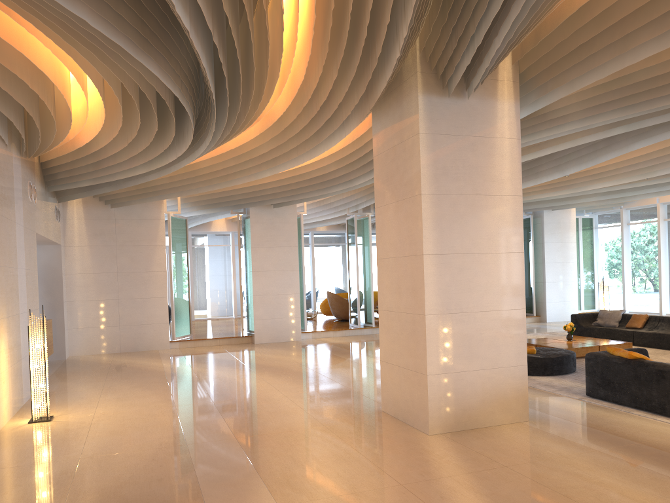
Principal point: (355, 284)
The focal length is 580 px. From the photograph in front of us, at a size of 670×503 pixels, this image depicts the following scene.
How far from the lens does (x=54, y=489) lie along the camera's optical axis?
15.8 feet

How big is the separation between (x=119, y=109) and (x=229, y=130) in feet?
5.39

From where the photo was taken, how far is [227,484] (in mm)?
4789

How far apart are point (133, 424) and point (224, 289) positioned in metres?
15.6

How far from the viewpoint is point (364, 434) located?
6.14 metres

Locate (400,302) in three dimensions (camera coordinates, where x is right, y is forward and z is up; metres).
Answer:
(0.52, 6.55, -0.20)

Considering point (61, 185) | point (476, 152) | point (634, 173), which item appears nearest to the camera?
point (476, 152)

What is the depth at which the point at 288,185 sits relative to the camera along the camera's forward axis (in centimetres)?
1312

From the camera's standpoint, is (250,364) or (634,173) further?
(634,173)

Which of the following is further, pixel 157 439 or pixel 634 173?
pixel 634 173

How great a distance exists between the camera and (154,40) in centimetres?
488

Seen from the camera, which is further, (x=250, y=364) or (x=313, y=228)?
(x=313, y=228)

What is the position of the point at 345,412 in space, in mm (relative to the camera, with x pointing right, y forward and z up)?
(-123, 7173, -1572)

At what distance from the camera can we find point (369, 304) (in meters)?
16.7

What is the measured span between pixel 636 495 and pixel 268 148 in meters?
7.24

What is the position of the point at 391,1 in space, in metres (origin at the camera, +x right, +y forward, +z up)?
(0.26, 4.09, 2.00)

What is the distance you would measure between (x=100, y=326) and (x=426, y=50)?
1113 cm

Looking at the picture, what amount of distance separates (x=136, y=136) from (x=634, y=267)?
1541cm

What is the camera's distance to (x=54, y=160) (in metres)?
10.4

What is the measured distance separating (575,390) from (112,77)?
6971 mm

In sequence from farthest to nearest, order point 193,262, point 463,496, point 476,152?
1. point 193,262
2. point 476,152
3. point 463,496

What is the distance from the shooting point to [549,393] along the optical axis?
310 inches

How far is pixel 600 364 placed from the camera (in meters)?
7.23
